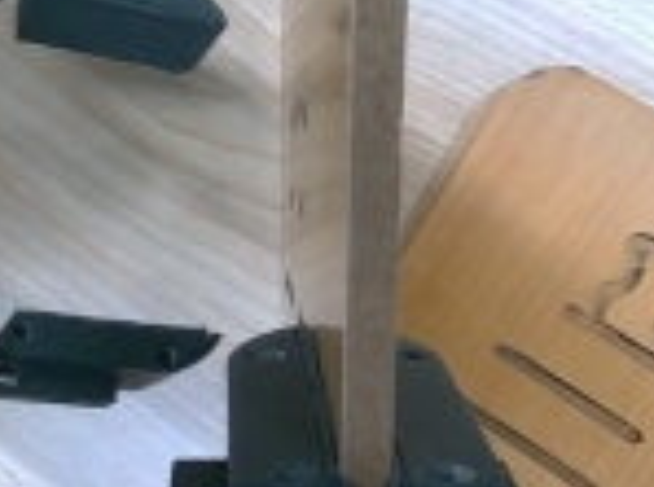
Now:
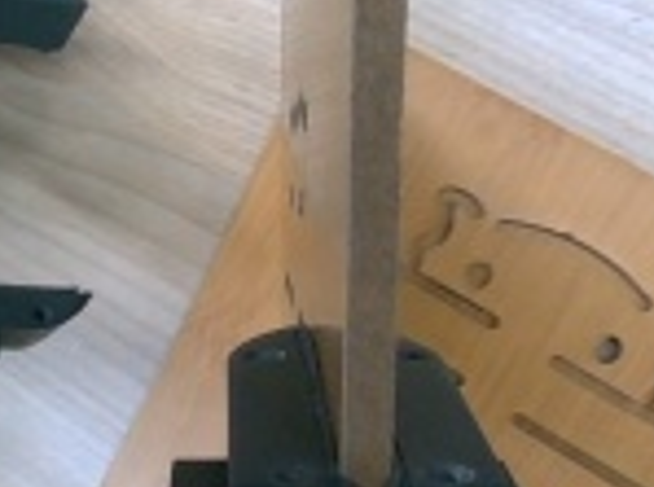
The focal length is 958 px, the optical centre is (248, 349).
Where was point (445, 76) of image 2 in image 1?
[646, 117]
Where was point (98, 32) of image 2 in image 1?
[260, 50]
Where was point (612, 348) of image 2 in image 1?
out of view
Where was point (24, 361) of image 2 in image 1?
[157, 387]
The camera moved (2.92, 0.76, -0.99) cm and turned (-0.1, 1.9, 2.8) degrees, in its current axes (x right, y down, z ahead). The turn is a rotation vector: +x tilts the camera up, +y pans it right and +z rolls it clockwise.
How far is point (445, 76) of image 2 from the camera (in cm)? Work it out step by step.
In image 1: (646, 117)
Lens distortion: small
With the camera's turn undone = (646, 117) rotated by (0.1, -1.9, -2.8) degrees = (598, 100)
Parallax in x = 598 - 445 = 153 px
Pixels from centre = 598 - 248 = 350 px
Depth = (focal length * move right - pixels from centre * move ahead) / parallax = (958 * 2.92 - 350 * (-0.99)) / 153 = (2797.36 - (-346.5)) / 153 = 3143.86 / 153 = 20.5 cm
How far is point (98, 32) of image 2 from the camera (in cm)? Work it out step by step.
In image 1: (260, 50)
Lens distortion: small
With the camera's turn undone = (260, 50) rotated by (0.1, -1.9, -2.8) degrees = (214, 49)
Parallax in x = 214 - 98 = 116 px
Pixels from centre = 214 - 248 = -34 px
Depth = (focal length * move right - pixels from centre * move ahead) / parallax = (958 * 2.92 - (-34) * (-0.99)) / 116 = (2797.36 - 33.66) / 116 = 2763.7 / 116 = 23.8 cm
